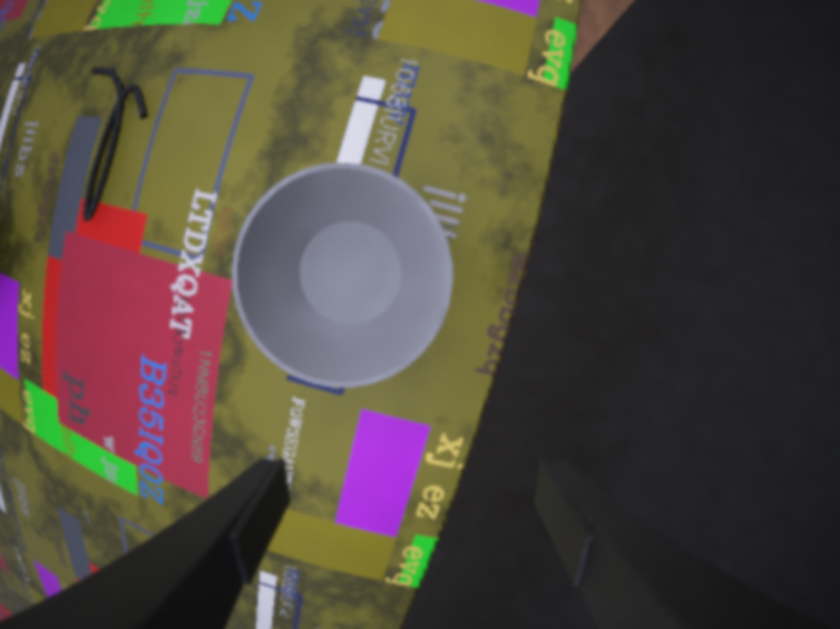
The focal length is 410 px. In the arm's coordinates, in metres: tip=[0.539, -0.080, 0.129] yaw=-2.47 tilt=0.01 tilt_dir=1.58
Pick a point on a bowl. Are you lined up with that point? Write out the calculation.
Bowl: at (341, 274)
Going straight down, the gripper lands at: (415, 365)
Gap right in the picture ≈ -0.046 m
Gap up in the picture ≈ 0.058 m
Picture right, in the arm's axes = (cos(yaw), sin(yaw)) = (cos(-2.47), sin(-2.47)) = (-0.783, -0.622)
Picture up, in the arm's axes = (-sin(yaw), cos(yaw)) = (0.622, -0.783)
Move = gap right × picture right + gap up × picture up = -0.046 × (-0.783, -0.622) + 0.058 × (0.622, -0.783) = (0.072, -0.017) m
Target = tip + move = (0.539, -0.080) + (0.072, -0.017) = (0.611, -0.097) m
Length of the move = √(0.072² + (-0.017)²) = 0.074 m
Lined up (within 0.02 m)? 0.074 ≥ 0.02, so no
